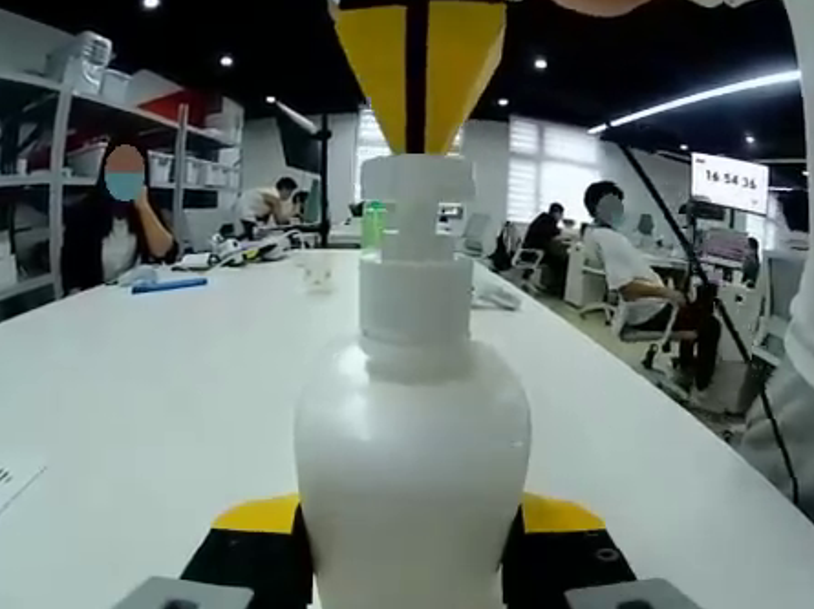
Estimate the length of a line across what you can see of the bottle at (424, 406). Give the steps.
Actual size ≈ 5.8 cm
Edge pixels: (299, 406), (527, 406)
Size in the image = 527 − 299 = 228 px
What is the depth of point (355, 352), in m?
0.099
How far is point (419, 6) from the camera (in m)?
0.075
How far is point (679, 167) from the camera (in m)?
5.253
